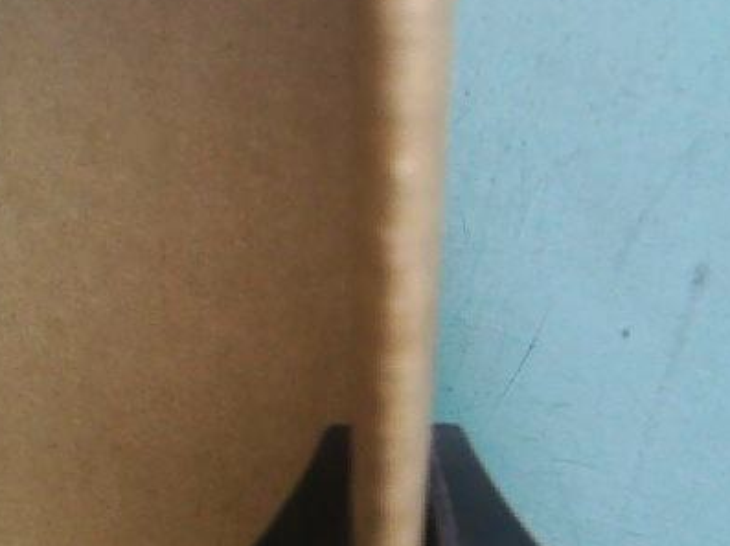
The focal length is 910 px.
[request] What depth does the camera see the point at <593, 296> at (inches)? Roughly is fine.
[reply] 14 in
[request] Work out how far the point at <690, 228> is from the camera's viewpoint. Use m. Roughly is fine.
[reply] 0.36 m
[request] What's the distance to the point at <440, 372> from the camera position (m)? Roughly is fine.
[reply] 0.36 m
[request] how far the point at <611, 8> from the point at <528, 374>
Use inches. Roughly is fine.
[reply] 6 in
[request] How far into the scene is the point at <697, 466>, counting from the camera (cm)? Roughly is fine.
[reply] 35 cm
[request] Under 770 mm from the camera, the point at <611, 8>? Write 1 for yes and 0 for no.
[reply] 1
